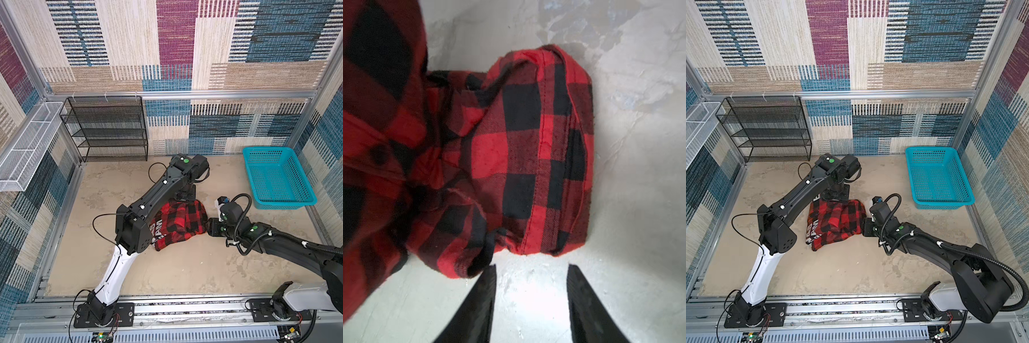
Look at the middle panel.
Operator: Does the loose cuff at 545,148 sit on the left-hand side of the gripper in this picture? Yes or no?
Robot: no
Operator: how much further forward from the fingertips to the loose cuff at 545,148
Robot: 8.2 centimetres
